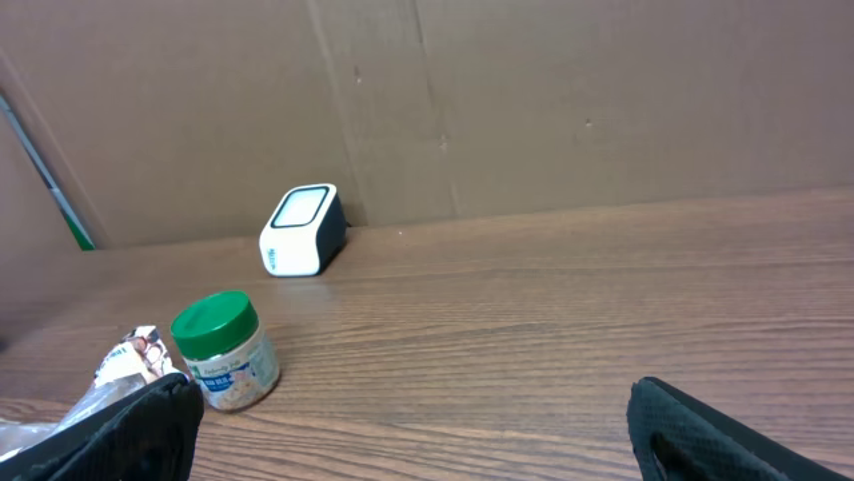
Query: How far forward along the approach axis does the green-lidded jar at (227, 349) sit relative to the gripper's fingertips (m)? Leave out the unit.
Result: 0.207
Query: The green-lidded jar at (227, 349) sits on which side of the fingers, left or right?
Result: left
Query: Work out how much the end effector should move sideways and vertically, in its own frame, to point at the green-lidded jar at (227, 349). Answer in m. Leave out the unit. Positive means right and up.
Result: -0.160, -0.155
